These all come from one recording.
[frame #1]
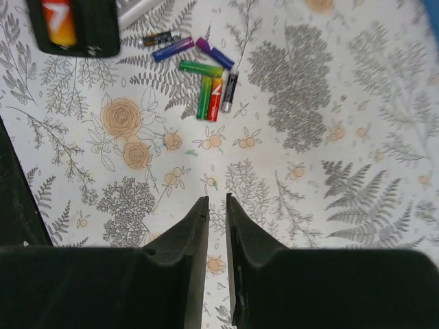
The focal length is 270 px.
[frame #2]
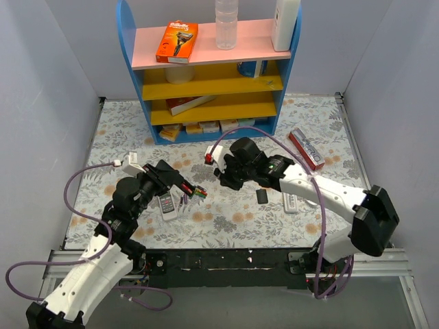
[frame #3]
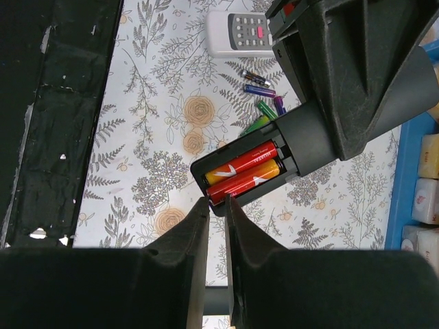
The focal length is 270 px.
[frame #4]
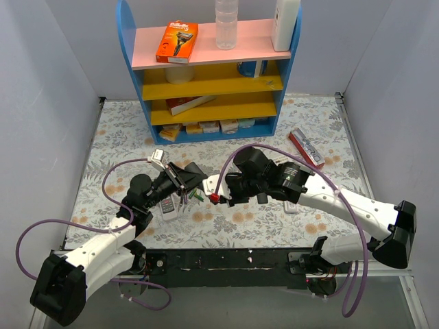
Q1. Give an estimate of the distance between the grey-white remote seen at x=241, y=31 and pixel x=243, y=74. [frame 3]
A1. About 52 mm.

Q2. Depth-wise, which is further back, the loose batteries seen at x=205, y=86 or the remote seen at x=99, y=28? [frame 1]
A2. The loose batteries.

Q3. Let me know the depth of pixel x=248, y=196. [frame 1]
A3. About 285 mm.

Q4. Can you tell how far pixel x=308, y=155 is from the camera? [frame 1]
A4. About 285 mm.

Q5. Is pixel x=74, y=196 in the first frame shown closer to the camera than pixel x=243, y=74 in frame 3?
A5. Yes.

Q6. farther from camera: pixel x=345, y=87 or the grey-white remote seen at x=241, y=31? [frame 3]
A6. The grey-white remote seen at x=241, y=31.

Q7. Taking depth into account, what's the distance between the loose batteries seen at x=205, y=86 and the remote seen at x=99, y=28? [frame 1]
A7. About 155 mm.

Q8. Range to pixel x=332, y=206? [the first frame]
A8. About 290 mm.

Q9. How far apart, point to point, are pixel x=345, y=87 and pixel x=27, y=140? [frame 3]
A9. About 317 mm.

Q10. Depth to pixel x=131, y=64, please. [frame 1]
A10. About 272 mm.

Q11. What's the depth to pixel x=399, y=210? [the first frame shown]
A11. About 293 mm.

